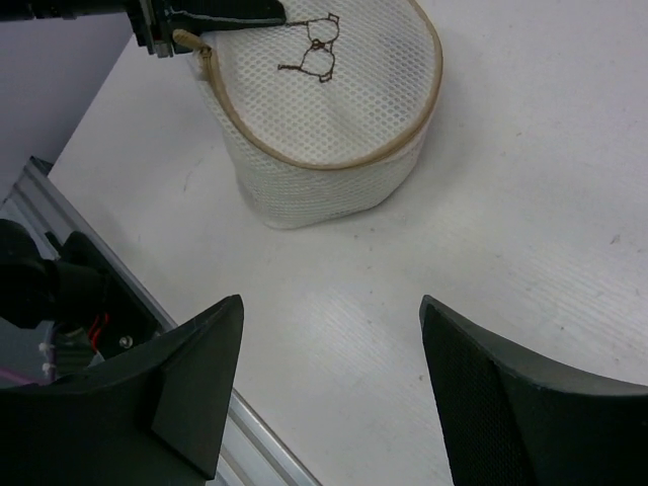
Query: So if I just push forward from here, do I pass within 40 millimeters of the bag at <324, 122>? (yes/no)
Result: yes
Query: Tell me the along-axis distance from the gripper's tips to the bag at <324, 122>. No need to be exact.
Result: That'd be 150 millimeters.
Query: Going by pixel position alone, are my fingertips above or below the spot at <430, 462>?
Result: In the image, the fingertips are above the spot at <430, 462>.
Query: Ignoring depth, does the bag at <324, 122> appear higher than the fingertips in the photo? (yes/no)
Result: Yes.
